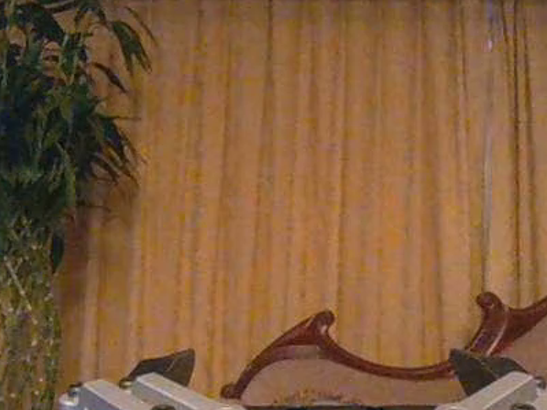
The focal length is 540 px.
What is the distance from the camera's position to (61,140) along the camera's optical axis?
1797 millimetres

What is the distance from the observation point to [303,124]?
7.977 ft

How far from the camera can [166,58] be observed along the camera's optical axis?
2521mm

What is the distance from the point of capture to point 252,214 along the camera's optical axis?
2403 mm

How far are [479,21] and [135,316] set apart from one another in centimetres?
203.1

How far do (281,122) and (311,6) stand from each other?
0.562 m

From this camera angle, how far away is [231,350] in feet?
7.712

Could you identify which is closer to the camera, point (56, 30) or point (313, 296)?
point (56, 30)

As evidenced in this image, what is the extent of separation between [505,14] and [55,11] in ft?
6.331

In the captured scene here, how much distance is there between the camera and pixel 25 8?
185.4cm

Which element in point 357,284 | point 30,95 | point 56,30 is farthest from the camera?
point 357,284

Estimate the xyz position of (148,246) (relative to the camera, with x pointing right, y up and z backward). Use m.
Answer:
(-0.552, -0.187, -2.419)

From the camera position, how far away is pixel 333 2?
2.498 metres

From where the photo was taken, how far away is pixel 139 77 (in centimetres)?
251.8

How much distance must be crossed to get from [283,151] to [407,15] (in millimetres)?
844

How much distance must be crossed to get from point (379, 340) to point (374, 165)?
0.774 meters

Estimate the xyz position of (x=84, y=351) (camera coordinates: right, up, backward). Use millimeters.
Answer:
(-830, -648, -2367)

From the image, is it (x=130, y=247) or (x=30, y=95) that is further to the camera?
(x=130, y=247)

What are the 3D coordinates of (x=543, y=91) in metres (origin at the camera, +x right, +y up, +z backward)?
(1.216, 0.511, -2.386)

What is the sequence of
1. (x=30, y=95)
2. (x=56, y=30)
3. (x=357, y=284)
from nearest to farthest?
(x=30, y=95) → (x=56, y=30) → (x=357, y=284)

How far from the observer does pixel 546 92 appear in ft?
7.821

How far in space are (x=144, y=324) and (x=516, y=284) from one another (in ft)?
5.370
